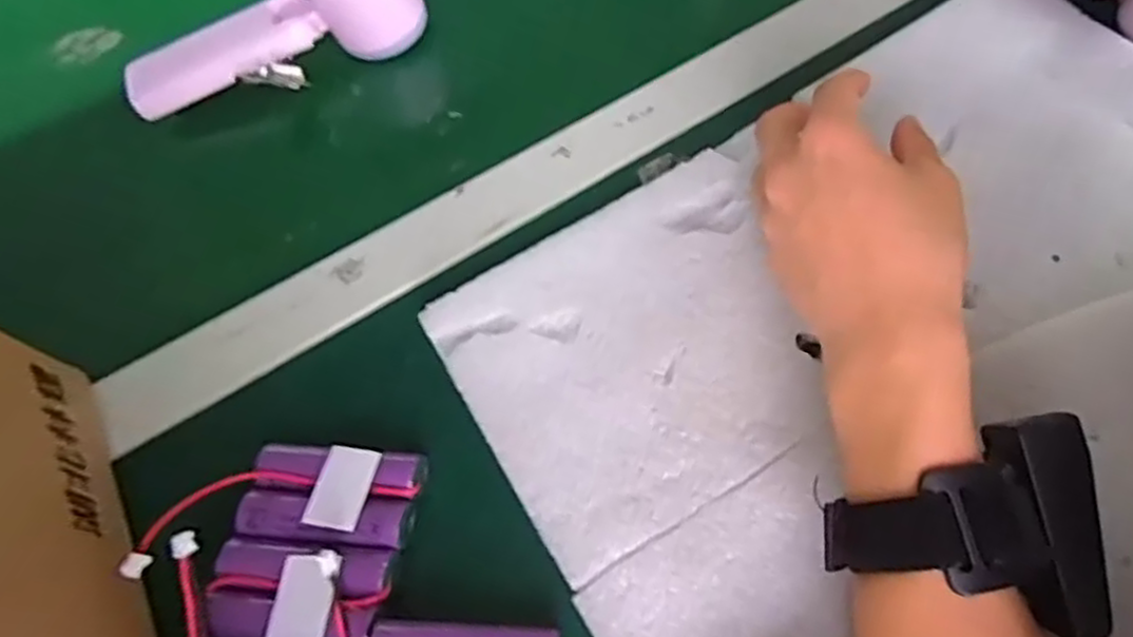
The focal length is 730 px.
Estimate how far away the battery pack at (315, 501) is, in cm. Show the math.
Edges: (248, 490), (415, 500)
Physical size ≈ 6.7 cm
Apparent size = sqrt((415 - 248)^2 + (500 - 490)^2) = 167 px
Depth = focal length * physical size / apparent size = 730 * 6.7 / 167 = 29.3 cm
